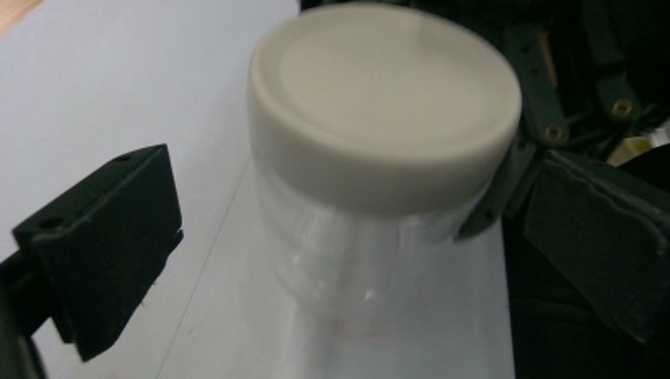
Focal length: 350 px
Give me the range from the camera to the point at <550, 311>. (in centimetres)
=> It's 22.2 centimetres away.
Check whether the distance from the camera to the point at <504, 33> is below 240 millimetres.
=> yes
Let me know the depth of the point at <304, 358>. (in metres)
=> Depth: 0.204 metres.
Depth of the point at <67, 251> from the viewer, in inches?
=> I'd estimate 2.2 inches.
